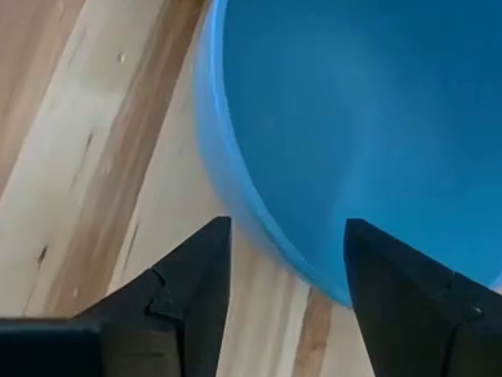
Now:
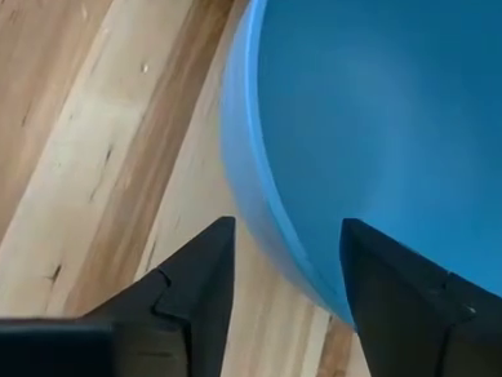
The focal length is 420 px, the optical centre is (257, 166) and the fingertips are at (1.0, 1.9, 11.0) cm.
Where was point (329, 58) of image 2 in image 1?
[300, 45]
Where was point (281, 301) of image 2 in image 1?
[262, 279]
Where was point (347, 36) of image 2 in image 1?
[317, 24]
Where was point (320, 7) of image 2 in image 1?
out of view
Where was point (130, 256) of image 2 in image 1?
[114, 239]
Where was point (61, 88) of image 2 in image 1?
[41, 78]
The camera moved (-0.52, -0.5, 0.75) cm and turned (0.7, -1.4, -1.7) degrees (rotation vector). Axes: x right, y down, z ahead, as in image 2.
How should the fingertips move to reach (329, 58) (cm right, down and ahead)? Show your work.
Match in image 1: (300, 45)
Lens distortion: small
Without the rotation = (300, 45) rotated by (-0.7, 1.4, 1.7) degrees = (314, 52)
Parallax in x = 314 - 329 = -15 px
Pixels from centre = 314 - 257 = 57 px
Depth = (focal length * move right - pixels from centre * move ahead) / parallax = (420 * (-0.52) - 57 * 0.75) / (-15) = (-218.4 - 42.75) / (-15) = -261.15 / (-15) = 17.4 cm
Right of the camera = (x - centre x) * depth / focal length = (329 - 257) * 17.4 / 420 = 3.0 cm
Down from the camera = (y - centre y) * depth / focal length = (58 - 166) * 17.4 / 420 = -4.5 cm
From the fingertips = (right, down, depth) - fingertips = (3.0, -4.5, 17.4) - (1.0, 1.9, 11.0) = (2.0, -6.4, 6.4) cm
Is that point where the fingertips would close? no
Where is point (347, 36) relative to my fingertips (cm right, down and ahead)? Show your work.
Match in image 1: (317, 24)
Lens distortion: small
Without the rotation = (317, 24) rotated by (-0.7, 1.4, 1.7) degrees = (331, 31)
Parallax in x = 331 - 347 = -16 px
Pixels from centre = 331 - 257 = 74 px
Depth = (focal length * move right - pixels from centre * move ahead) / parallax = (420 * (-0.52) - 74 * 0.75) / (-16) = (-218.4 - 55.5) / (-16) = -273.9 / (-16) = 17.1 cm
Right of the camera = (x - centre x) * depth / focal length = (347 - 257) * 17.1 / 420 = 3.7 cm
Down from the camera = (y - centre y) * depth / focal length = (36 - 166) * 17.1 / 420 = -5.3 cm
From the fingertips = (right, down, depth) - fingertips = (3.7, -5.3, 17.1) - (1.0, 1.9, 11.0) = (2.7, -7.2, 6.1) cm
Is that point where the fingertips would close? no
